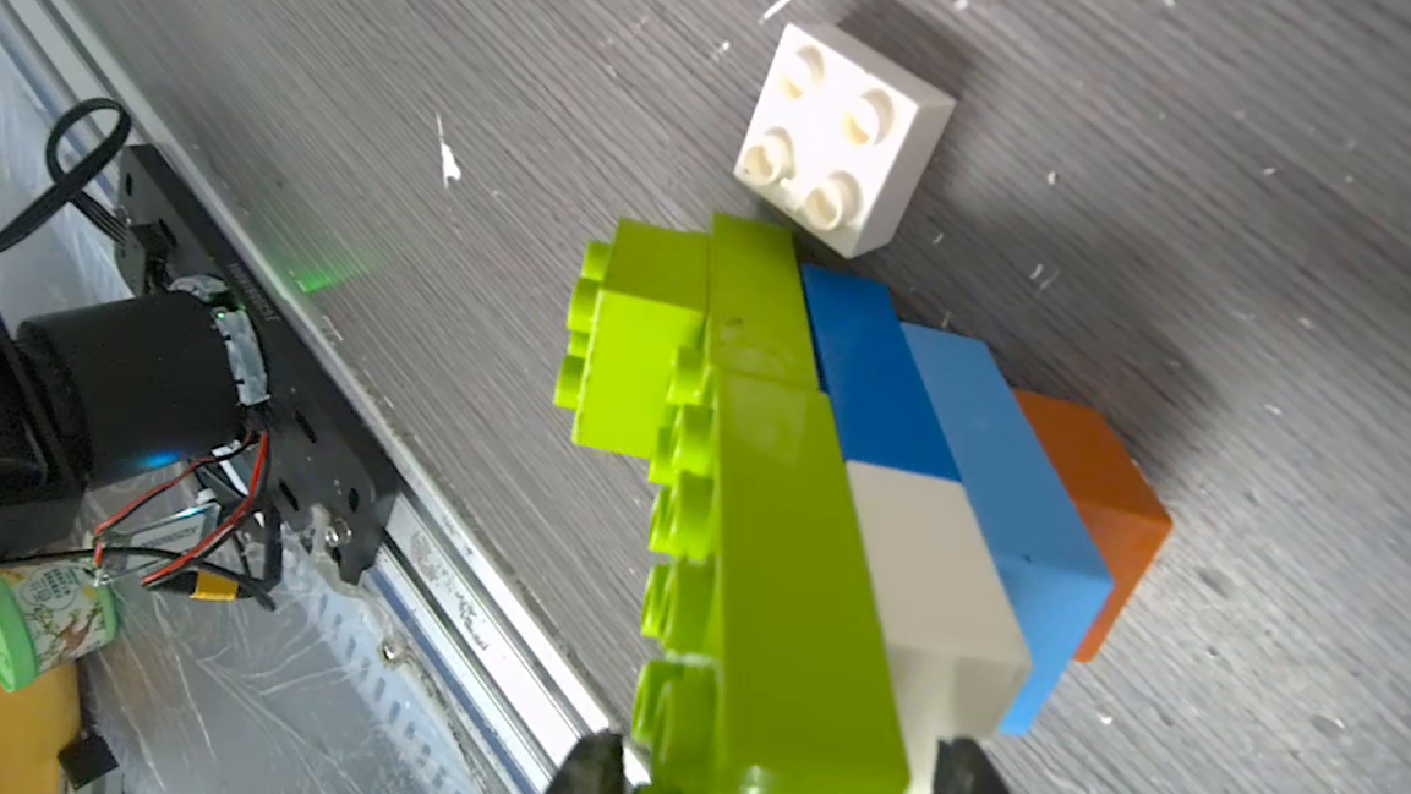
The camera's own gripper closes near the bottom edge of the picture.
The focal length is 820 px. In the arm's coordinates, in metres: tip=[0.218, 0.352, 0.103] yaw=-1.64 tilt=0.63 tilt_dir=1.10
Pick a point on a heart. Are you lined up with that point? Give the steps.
Heart: at (777, 560)
Spot straight below the gripper: (858, 781)
Offset right in the image ≈ -0.010 m
Offset up in the image ≈ 0.024 m
Image right, in the arm's axes = (cos(yaw), sin(yaw)) = (cos(-1.64), sin(-1.64)) = (-0.069, -0.998)
Image up, in the arm's axes = (-sin(yaw), cos(yaw)) = (0.998, -0.069)
Move = offset right * image right + offset up * image up = -0.010 * (-0.069, -0.998) + 0.024 * (0.998, -0.069) = (0.025, 0.008) m
New position = tip + move = (0.218, 0.352) + (0.025, 0.008) = (0.243, 0.360) m
Distance to move = sqrt(0.025^2 + 0.008^2) = 0.026 m
Lined up (within 0.02 m)? 0.026 >= 0.02, so no
